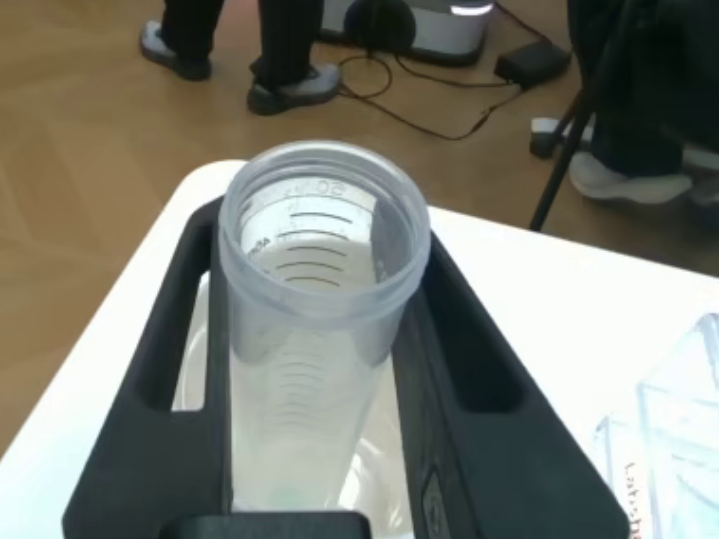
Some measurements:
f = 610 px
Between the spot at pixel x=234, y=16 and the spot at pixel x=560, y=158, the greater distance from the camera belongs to the spot at pixel x=234, y=16.
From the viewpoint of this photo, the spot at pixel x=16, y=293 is 1045 mm away.
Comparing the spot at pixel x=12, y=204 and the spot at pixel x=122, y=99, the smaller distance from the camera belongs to the spot at pixel x=12, y=204.
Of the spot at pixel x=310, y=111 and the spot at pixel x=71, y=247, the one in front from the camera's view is the spot at pixel x=71, y=247.
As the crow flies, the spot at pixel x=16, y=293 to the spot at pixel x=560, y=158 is 991 mm.
